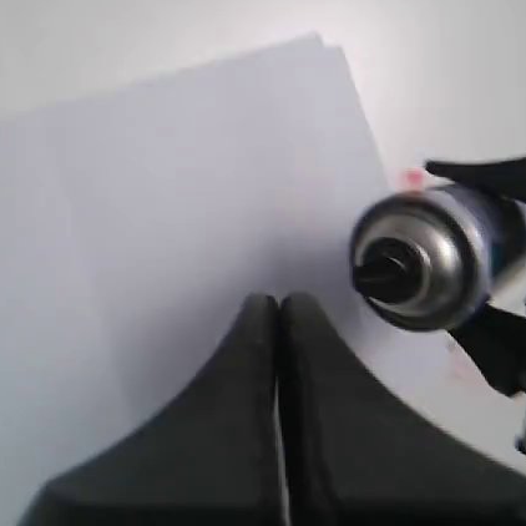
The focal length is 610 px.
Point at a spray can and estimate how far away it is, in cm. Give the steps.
Location: (434, 251)
Edges: (402, 193), (490, 296)
Apparent span = √((490 − 402)² + (296 − 193)²) = 135 px
True span ≈ 4.6 cm
Distance = focal length × true span ÷ apparent span = 610 × 4.6 ÷ 135 = 20.8 cm
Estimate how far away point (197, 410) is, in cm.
7.5
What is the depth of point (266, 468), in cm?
6.0
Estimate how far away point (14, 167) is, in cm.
28.0
